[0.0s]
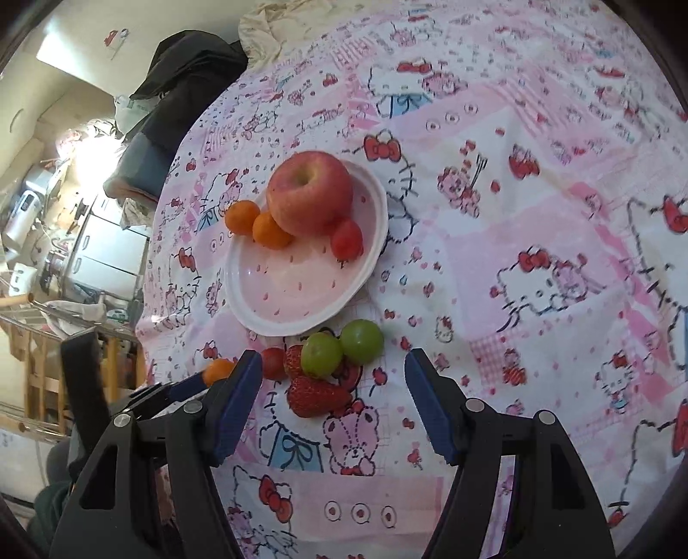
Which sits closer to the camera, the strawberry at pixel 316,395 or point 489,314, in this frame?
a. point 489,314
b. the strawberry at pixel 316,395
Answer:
a. point 489,314
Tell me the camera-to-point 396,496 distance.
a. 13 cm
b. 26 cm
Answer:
a. 13 cm
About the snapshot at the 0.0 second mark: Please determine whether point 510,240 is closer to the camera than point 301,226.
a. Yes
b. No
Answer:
a. Yes
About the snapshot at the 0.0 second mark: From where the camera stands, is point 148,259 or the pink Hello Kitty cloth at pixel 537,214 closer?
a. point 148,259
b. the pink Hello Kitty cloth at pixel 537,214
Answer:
b. the pink Hello Kitty cloth at pixel 537,214
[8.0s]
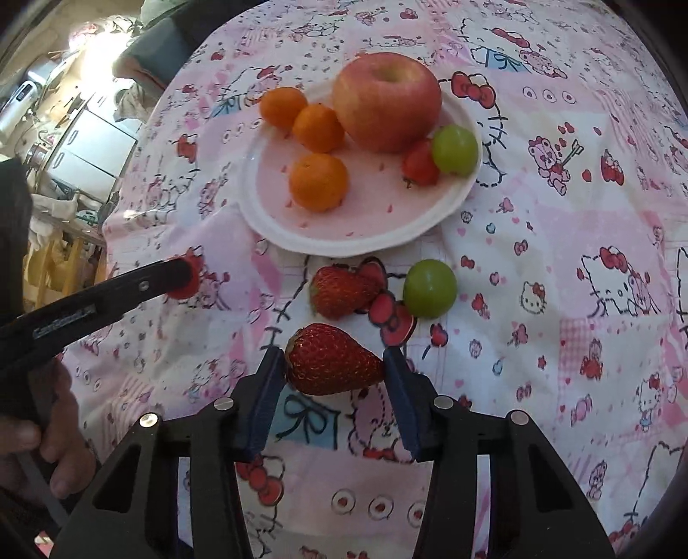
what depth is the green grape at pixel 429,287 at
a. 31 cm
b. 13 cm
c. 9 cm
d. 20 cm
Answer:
b. 13 cm
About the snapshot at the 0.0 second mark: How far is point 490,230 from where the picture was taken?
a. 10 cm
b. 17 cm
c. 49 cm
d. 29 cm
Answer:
b. 17 cm
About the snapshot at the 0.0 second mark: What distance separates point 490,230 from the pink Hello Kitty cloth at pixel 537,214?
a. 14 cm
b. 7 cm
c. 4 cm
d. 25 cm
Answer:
c. 4 cm
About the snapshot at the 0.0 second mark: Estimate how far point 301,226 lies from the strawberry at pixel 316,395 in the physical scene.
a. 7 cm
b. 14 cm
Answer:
b. 14 cm
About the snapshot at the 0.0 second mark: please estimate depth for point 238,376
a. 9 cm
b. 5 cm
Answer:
a. 9 cm
